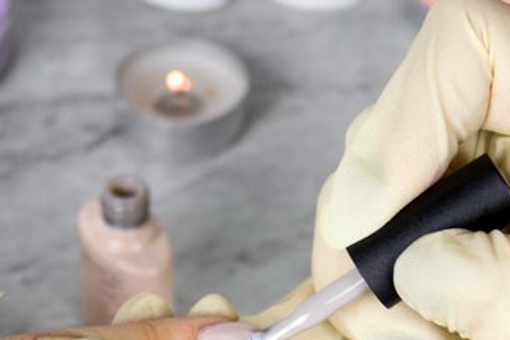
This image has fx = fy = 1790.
Check whether the width of the nail polish bottle @ (121, 251) is under 0.04 m. Return a boolean.
true
Determine the physical width of the candle holder @ (183, 98). I need it in m. Tell me briefly.
About 0.040 m.
The nail polish bottle @ (121, 251) — depth in m? Answer in a sentence.
That's 0.493 m.
